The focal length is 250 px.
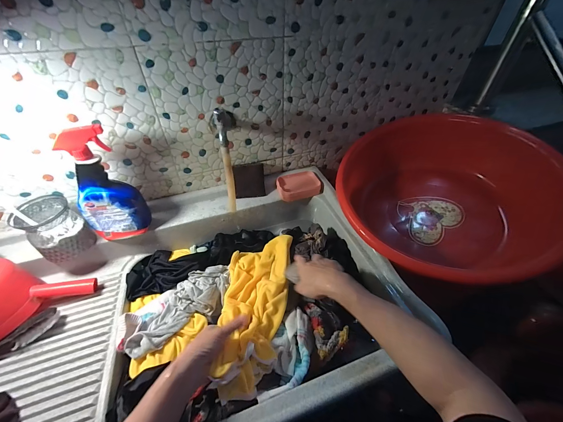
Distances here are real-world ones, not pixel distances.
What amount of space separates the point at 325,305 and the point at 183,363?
32.8 centimetres

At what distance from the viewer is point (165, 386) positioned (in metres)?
0.345

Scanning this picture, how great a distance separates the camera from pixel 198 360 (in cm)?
38.0

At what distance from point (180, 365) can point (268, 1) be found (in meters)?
0.661

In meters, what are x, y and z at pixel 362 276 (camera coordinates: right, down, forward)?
(0.196, 0.160, 0.595)

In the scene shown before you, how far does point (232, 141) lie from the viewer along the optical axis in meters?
0.653

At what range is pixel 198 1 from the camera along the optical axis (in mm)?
441

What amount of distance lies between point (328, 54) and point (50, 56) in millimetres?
547

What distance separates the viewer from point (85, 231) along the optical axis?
0.588 metres

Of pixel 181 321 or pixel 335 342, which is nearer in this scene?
pixel 335 342

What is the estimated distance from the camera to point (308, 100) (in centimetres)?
64.5

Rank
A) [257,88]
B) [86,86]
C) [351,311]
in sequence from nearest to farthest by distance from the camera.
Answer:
[351,311] → [86,86] → [257,88]

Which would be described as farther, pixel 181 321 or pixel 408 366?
pixel 181 321

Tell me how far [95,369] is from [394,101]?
3.205ft

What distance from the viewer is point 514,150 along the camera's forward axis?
0.647m

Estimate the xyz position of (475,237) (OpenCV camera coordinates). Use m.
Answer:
(0.561, 0.076, 0.710)

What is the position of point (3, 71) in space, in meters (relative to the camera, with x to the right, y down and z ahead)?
(-0.478, -0.240, 0.422)

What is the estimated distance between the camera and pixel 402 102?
753 millimetres

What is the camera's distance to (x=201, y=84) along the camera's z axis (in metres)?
0.535

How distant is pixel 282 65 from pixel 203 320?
0.615 meters

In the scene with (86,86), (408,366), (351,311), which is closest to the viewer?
(408,366)

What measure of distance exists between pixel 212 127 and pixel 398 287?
1.839ft
